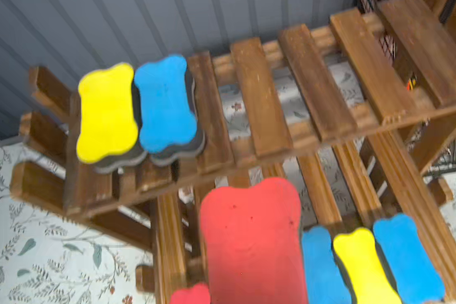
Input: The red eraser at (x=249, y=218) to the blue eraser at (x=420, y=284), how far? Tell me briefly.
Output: I get 20.3 cm.
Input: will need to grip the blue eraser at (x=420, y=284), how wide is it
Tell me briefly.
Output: 3.3 cm, roughly.
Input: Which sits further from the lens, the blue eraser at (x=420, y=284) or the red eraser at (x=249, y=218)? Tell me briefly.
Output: The blue eraser.
